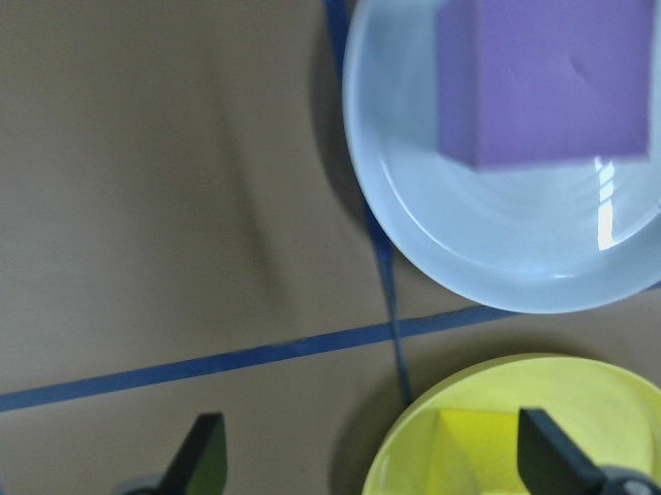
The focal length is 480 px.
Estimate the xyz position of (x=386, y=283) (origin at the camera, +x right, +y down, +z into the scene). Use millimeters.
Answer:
(27, 19, 247)

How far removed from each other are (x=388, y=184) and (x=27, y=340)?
203mm

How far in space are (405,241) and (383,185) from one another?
0.094 feet

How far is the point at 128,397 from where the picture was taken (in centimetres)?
25.9

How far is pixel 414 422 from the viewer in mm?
263

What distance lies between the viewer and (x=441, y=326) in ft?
0.84

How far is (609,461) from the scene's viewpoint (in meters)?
0.28

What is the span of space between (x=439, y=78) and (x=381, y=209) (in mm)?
63

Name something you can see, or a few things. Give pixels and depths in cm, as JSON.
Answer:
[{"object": "plate", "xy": [579, 392], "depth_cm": 26.3}]

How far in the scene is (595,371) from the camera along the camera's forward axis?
0.835 ft

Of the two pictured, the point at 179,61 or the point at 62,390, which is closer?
the point at 179,61

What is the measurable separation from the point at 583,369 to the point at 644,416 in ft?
0.18

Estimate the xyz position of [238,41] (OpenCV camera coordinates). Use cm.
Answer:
(-4.3, -9.1, 21.2)

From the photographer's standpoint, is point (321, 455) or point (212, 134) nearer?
point (212, 134)

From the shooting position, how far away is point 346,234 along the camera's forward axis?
239 millimetres

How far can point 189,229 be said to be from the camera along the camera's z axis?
235 millimetres

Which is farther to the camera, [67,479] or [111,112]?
[67,479]

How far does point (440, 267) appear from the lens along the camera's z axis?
0.759ft
